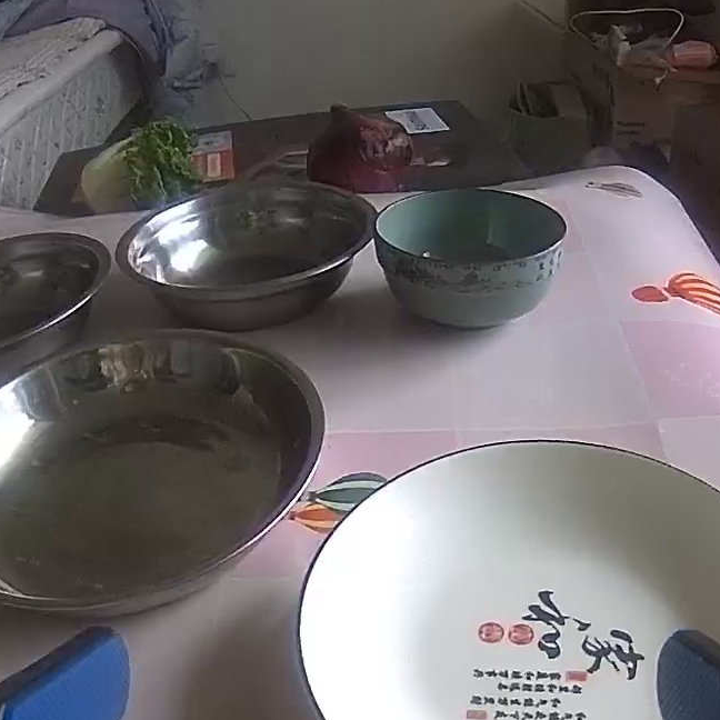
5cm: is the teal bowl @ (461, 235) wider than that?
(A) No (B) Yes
B
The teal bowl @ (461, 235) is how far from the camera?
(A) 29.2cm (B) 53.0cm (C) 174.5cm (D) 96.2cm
B
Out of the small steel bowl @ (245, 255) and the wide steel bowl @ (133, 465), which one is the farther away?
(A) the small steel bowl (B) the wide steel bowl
A
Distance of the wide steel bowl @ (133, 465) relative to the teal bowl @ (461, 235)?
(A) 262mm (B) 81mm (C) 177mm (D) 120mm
A
